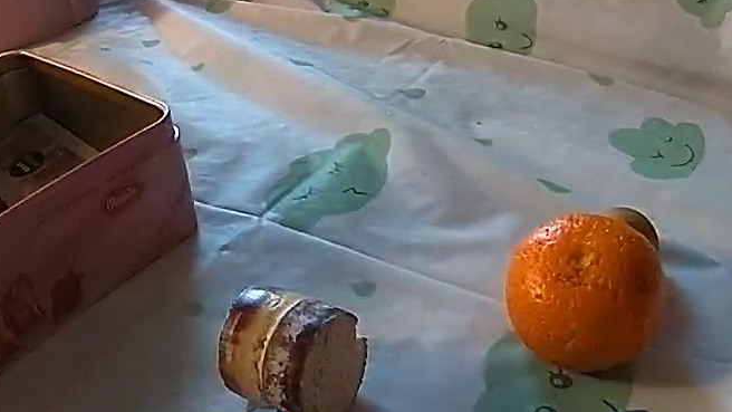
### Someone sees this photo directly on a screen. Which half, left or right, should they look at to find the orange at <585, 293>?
Right.

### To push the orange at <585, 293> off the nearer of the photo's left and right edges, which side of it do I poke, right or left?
Left.

